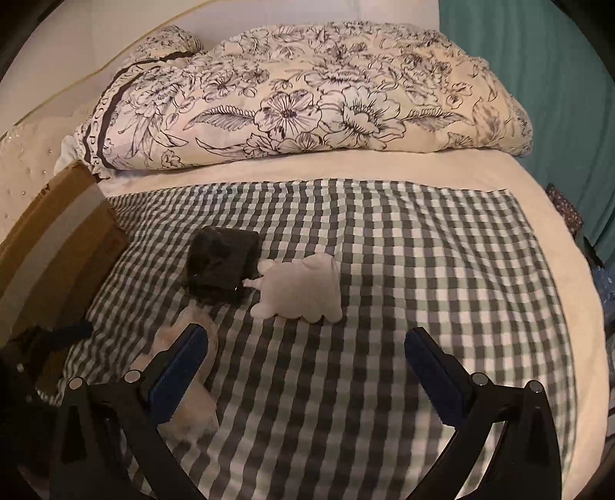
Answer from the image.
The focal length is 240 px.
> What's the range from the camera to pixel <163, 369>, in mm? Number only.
69
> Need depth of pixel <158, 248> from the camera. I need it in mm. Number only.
259
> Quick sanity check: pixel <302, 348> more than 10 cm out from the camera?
yes
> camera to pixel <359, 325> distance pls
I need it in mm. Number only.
172
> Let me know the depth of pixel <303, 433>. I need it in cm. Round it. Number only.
12
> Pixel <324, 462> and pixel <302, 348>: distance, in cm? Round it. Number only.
9
